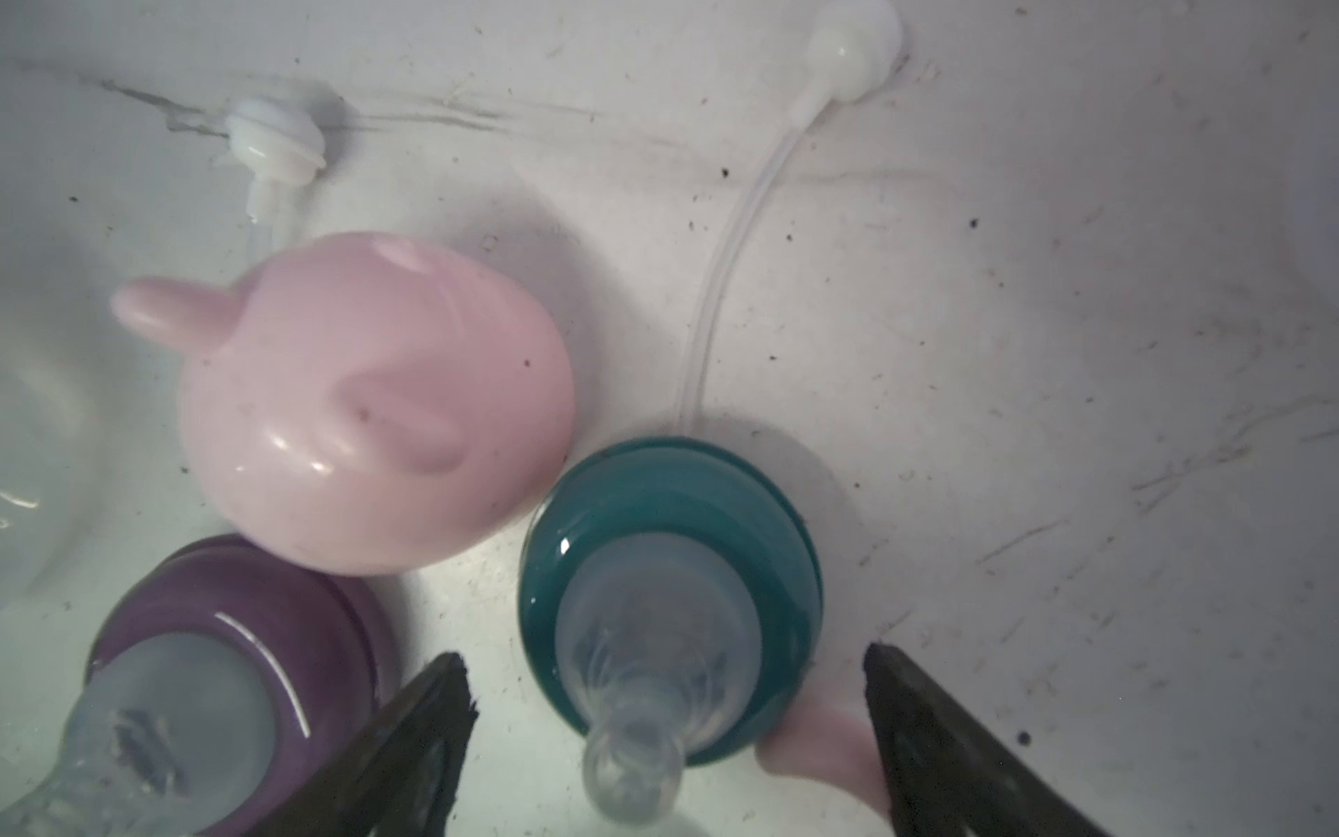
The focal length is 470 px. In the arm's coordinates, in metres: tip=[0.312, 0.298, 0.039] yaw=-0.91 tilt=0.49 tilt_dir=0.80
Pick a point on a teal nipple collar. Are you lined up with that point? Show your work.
Teal nipple collar: pixel (670, 580)
Spot straight below the gripper: (664, 676)
Error right in the image: about 0.002 m
Error up in the image: about 0.020 m
Image right, in the arm's axes = (cos(yaw), sin(yaw)) = (cos(-0.91), sin(-0.91)) = (0.614, -0.790)
Image up, in the arm's axes = (-sin(yaw), cos(yaw)) = (0.790, 0.614)
Move = error right * image right + error up * image up = 0.002 * (0.614, -0.790) + 0.020 * (0.790, 0.614) = (0.017, 0.011) m
New position = tip + move = (0.312, 0.298) + (0.017, 0.011) = (0.329, 0.309) m
Distance to move = sqrt(0.017^2 + 0.011^2) = 0.02025 m
Lined up (within 0.02 m)? 0.02025 >= 0.02, so no
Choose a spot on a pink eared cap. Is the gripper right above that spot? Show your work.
Pink eared cap: pixel (370, 420)
Spot straight below the gripper: (664, 676)
Error right in the image: about -0.043 m
Error up in the image: about 0.047 m
Image right, in the arm's axes = (cos(yaw), sin(yaw)) = (cos(-0.91), sin(-0.91)) = (0.614, -0.790)
Image up, in the arm's axes = (-sin(yaw), cos(yaw)) = (0.790, 0.614)
Move = error right * image right + error up * image up = -0.043 * (0.614, -0.790) + 0.047 * (0.790, 0.614) = (0.011, 0.063) m
New position = tip + move = (0.312, 0.298) + (0.011, 0.063) = (0.323, 0.361) m
Distance to move = sqrt(0.011^2 + 0.063^2) = 0.064 m
Lined up (within 0.02 m)? 0.064 >= 0.02, so no
